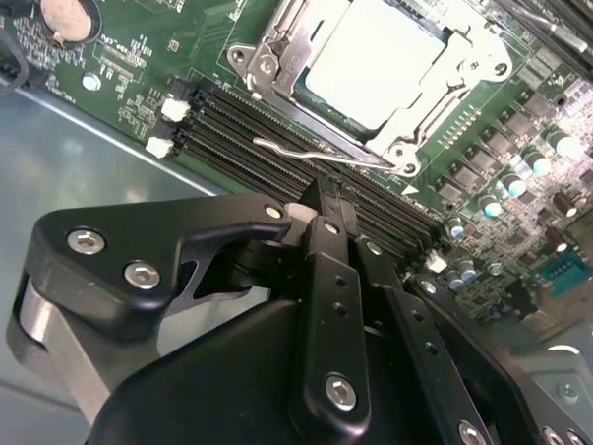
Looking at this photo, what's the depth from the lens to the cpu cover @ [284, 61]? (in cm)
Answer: It's about 15.8 centimetres away.
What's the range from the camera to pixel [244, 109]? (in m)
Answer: I'd say 0.175 metres.
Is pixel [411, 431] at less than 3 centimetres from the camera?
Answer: No
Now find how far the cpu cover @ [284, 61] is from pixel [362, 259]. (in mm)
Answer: 91 millimetres
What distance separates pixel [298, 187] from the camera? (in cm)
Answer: 19.8 centimetres.
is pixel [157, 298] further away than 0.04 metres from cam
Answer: Yes
